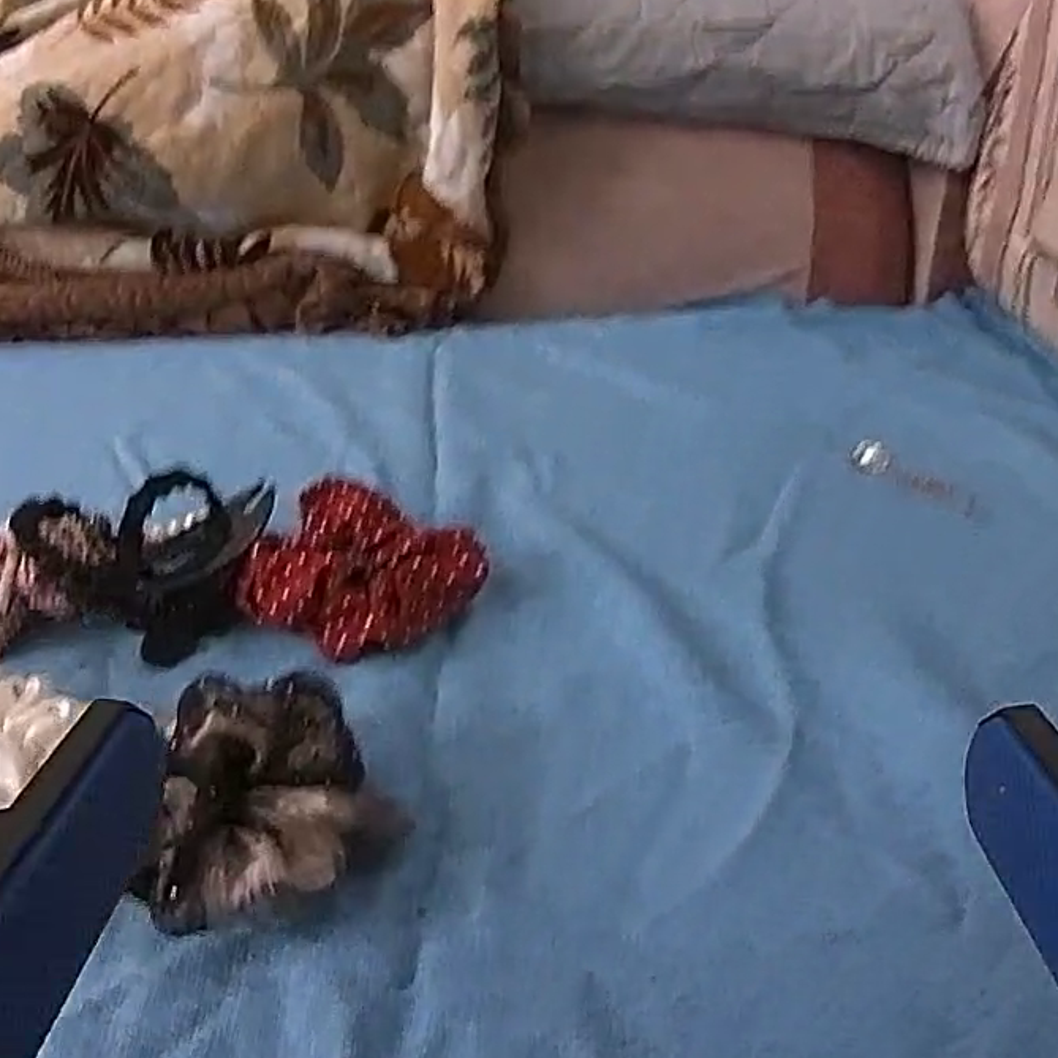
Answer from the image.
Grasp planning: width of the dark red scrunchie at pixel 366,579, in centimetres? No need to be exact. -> 8 cm.
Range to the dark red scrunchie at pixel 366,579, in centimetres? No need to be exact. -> 38 cm.
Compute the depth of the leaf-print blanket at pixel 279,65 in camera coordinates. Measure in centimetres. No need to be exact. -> 60 cm.
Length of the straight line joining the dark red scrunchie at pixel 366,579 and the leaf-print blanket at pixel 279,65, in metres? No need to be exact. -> 0.39 m.
